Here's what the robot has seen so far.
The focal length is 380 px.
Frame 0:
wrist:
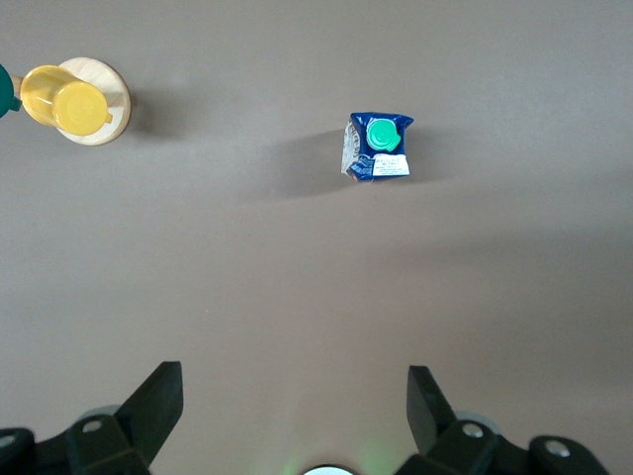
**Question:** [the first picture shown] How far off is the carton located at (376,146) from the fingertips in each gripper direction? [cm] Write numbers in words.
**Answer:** Right by seven centimetres / up by fourteen centimetres / forward by twenty-five centimetres

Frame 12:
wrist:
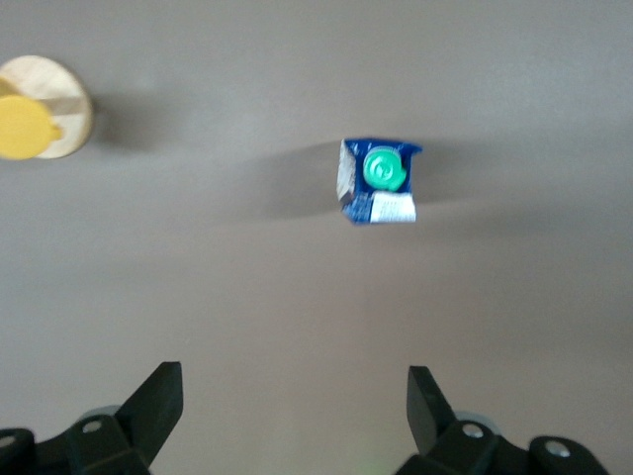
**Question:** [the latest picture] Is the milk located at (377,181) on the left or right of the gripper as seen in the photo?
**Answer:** Right

